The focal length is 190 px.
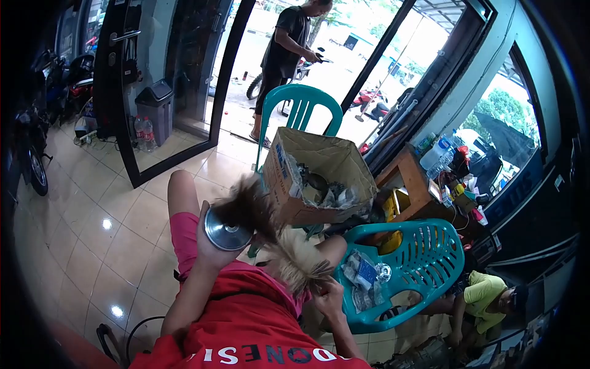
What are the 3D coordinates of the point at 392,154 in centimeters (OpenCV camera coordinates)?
(79.1, -23.0, 145.3)

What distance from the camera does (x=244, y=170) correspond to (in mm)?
1403

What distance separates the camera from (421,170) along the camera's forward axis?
39.43 inches

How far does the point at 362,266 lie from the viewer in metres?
0.875

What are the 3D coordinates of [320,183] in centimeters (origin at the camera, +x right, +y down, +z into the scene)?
(11.9, 1.0, 104.2)

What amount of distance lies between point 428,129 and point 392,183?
63.3 cm

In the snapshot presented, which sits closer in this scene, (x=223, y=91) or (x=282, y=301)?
(x=282, y=301)

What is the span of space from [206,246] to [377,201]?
1.462m

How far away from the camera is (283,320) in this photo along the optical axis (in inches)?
12.37

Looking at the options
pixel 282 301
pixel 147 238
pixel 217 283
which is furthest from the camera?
pixel 147 238

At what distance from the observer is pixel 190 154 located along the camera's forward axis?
1.392 metres

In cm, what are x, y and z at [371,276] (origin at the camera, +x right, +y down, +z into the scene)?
(39.1, 51.3, 87.7)

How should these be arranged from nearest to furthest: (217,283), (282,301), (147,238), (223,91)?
(217,283)
(282,301)
(147,238)
(223,91)

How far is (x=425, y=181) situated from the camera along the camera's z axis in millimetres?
939

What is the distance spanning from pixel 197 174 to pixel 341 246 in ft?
3.817

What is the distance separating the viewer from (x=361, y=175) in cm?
86.6

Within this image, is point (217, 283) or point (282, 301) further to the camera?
point (282, 301)

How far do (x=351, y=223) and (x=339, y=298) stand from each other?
1136 mm

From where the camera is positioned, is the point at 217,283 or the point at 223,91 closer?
the point at 217,283

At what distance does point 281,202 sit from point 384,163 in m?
1.205

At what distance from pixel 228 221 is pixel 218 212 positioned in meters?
0.027

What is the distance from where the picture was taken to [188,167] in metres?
1.339

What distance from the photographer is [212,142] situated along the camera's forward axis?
1.476 meters
